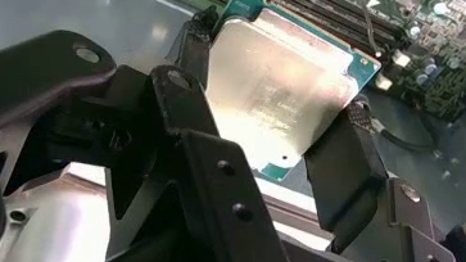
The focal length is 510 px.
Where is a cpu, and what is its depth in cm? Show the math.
Location: (276, 72)
Endpoints: (209, 55), (330, 123)
Apparent span = sqrt((330 - 209)^2 + (123 - 55)^2) = 139 px
Actual span: about 4.1 cm
Depth = focal length * actual span / apparent span = 510 * 4.1 / 139 = 15.0 cm
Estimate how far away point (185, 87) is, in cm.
11.5
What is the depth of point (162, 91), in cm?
11.0
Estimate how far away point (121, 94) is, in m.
0.11
